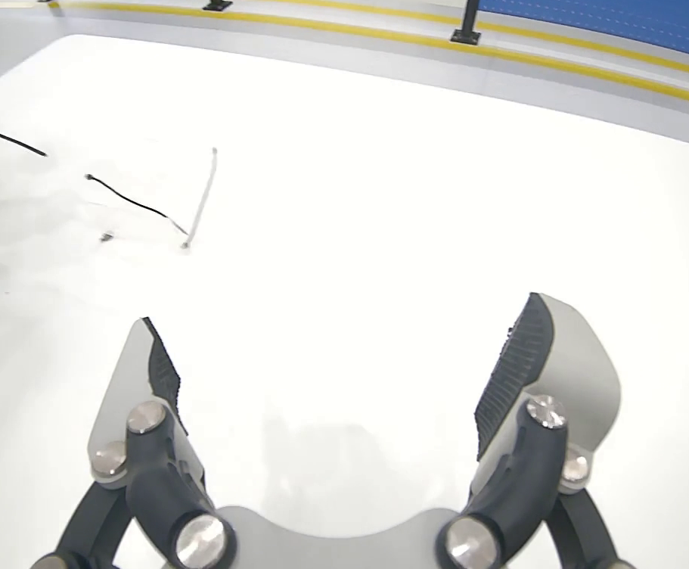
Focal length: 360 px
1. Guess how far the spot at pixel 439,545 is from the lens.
Approximately 2.3 inches.
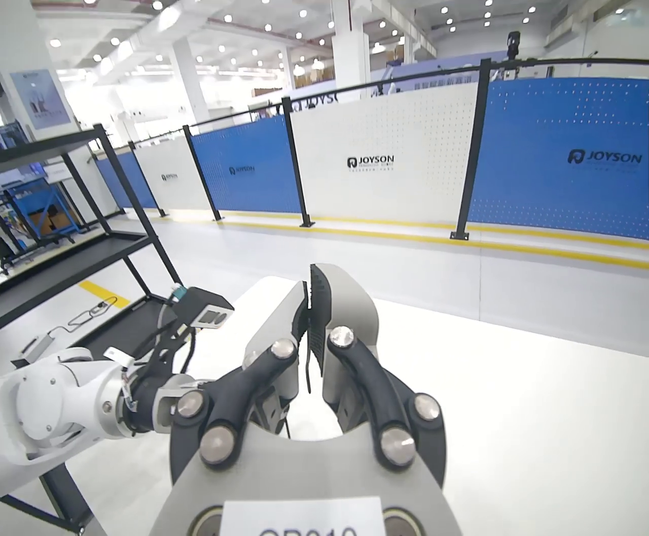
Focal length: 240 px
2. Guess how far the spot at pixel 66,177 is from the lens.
Approximately 89.3 inches.
